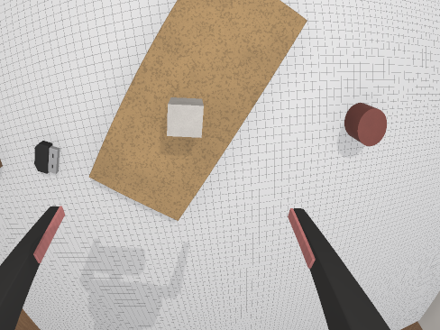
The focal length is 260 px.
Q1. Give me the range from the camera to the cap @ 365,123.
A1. 25.8 cm

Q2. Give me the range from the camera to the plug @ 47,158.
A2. 25.4 cm

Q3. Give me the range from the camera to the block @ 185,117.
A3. 21.1 cm

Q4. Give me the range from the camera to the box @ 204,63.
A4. 22.6 cm

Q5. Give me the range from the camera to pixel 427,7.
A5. 23.2 cm

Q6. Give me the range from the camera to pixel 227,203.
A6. 31.4 cm

